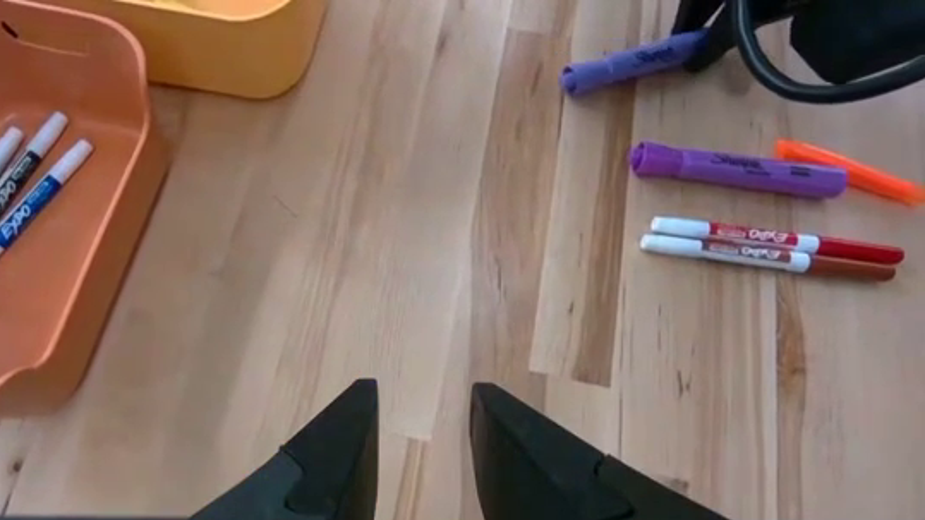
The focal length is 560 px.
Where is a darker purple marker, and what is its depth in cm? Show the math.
Position in the image: (714, 165)
Edges: (628, 156), (846, 185)
Apparent size = √((846 - 628)² + (185 - 156)²) = 220 px
True size ≈ 12.4 cm
Depth = focal length · true size / apparent size = 560 · 12.4 / 220 = 31.6 cm
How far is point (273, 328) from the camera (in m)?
0.305
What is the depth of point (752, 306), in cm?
30.8
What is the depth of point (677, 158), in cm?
32.3
